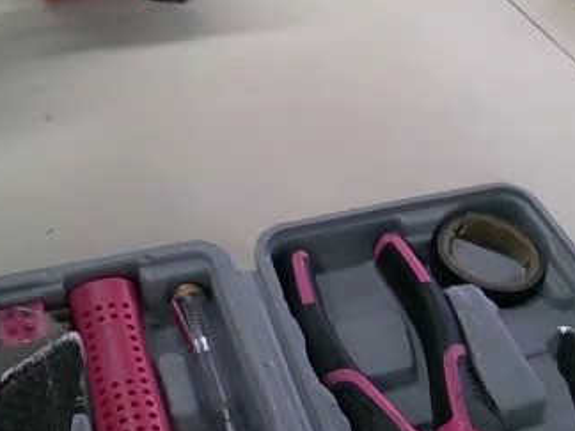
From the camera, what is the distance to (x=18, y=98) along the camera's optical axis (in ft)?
1.158

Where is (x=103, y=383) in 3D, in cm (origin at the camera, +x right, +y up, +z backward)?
(-6.0, -5.4, -21.7)

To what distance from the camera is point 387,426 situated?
21.1 centimetres

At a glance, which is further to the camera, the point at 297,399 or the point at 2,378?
the point at 297,399

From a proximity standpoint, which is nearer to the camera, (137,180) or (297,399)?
(297,399)

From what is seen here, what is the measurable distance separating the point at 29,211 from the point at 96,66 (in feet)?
0.361

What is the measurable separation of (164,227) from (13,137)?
9.8 centimetres

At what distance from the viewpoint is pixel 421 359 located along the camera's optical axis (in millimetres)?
238

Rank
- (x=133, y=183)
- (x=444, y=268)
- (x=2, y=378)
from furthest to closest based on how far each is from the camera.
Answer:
1. (x=133, y=183)
2. (x=444, y=268)
3. (x=2, y=378)

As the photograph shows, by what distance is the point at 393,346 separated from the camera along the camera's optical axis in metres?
0.241

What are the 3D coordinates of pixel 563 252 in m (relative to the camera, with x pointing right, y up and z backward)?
(0.108, -0.015, -0.274)

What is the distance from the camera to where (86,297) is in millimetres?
242

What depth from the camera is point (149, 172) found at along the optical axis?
1.036 feet

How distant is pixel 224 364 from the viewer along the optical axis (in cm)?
23.1

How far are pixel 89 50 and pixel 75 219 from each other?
130mm

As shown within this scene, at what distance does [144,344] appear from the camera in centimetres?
23.7

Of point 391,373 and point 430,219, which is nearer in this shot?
point 391,373

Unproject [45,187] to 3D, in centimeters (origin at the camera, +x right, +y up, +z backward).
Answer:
(-10.8, 1.2, -30.7)

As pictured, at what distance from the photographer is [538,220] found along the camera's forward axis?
0.286 meters

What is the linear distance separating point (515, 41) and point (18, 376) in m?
0.392

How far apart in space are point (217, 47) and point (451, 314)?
8.43 inches

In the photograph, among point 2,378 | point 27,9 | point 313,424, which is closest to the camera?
point 2,378

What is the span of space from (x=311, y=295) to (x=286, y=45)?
0.191 meters
